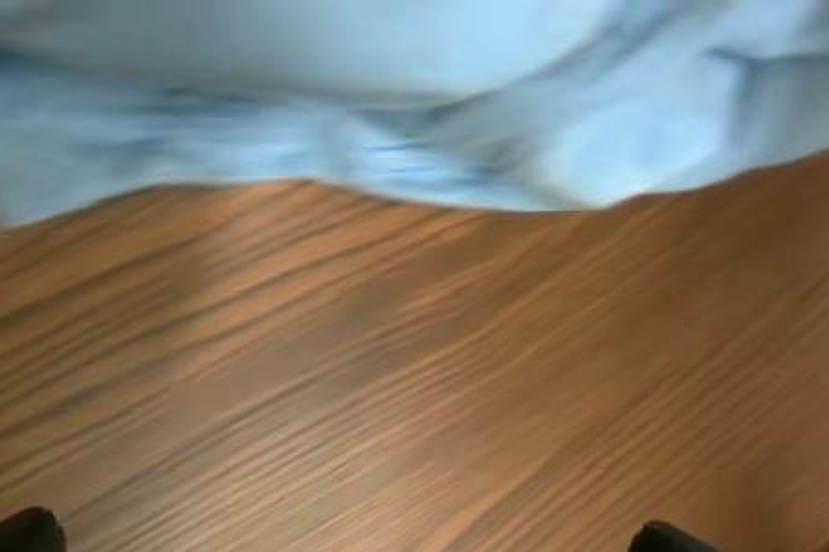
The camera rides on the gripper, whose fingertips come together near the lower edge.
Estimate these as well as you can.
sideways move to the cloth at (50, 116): Left by 0.08 metres
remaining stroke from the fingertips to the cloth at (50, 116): 0.10 metres
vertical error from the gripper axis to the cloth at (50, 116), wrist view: Up by 0.05 metres
